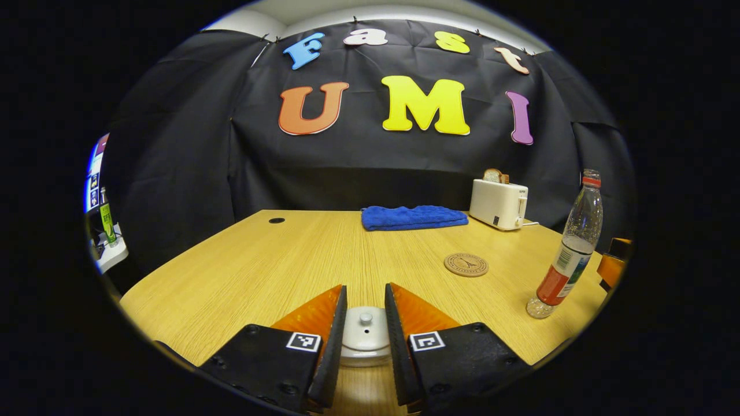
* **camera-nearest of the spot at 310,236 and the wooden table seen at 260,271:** The wooden table seen at 260,271.
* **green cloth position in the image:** Not in the image.
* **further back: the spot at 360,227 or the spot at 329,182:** The spot at 329,182.
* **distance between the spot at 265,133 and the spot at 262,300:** 71.9 cm.
